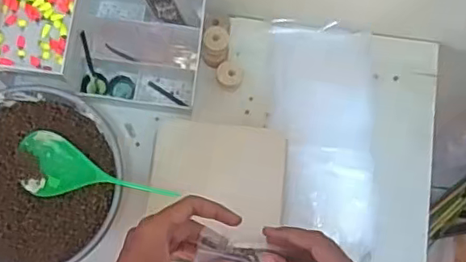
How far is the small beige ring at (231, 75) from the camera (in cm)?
71.4
